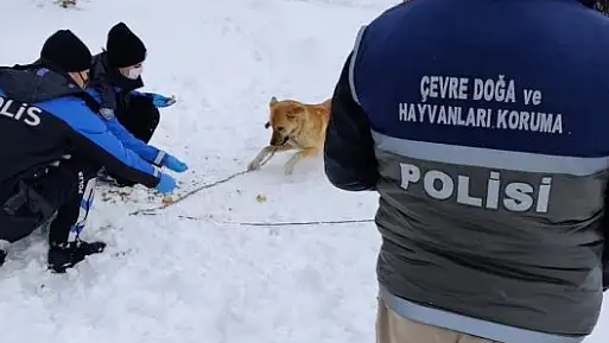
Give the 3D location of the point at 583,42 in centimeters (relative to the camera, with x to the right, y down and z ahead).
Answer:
(50, -23, 122)

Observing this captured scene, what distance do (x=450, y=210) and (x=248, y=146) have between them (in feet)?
14.1

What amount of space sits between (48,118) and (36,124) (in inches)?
2.4

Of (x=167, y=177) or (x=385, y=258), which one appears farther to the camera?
(x=167, y=177)

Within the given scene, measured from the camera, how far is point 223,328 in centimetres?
317

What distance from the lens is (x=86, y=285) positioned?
3.47 m

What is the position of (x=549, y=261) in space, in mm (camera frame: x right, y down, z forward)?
(494, 182, 1374)

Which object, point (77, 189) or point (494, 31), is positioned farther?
point (77, 189)

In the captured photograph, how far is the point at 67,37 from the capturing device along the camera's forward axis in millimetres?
3575

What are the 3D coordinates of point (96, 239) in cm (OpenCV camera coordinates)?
(-115, 38, 391)

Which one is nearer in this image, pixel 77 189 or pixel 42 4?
pixel 77 189

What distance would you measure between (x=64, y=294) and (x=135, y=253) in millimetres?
488

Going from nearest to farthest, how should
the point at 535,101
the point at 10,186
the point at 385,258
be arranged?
the point at 535,101
the point at 385,258
the point at 10,186

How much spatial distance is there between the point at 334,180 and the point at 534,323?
569 millimetres

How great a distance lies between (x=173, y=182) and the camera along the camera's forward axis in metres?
3.92

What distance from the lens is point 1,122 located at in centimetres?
329

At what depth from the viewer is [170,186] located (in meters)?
3.88

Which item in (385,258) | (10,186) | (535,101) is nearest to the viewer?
(535,101)

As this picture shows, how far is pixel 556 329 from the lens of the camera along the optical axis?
143 centimetres

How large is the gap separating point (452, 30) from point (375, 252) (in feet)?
9.01

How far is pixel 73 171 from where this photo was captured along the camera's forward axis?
3607 mm

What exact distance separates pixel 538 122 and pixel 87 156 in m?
2.80

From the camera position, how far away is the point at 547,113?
1.24 metres
